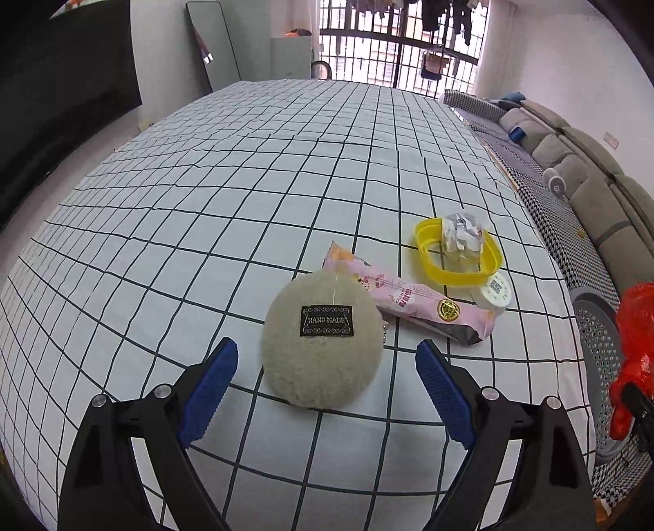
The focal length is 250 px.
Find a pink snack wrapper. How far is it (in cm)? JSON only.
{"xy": [466, 323], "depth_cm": 13.5}
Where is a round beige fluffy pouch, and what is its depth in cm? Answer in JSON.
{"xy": [323, 331], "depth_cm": 11.0}
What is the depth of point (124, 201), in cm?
24.2
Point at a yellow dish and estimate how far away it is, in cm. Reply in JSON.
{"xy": [430, 229], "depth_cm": 20.5}
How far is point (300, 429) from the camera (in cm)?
11.9
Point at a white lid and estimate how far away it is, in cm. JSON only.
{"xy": [493, 295], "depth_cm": 16.4}
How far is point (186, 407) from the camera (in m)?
0.064
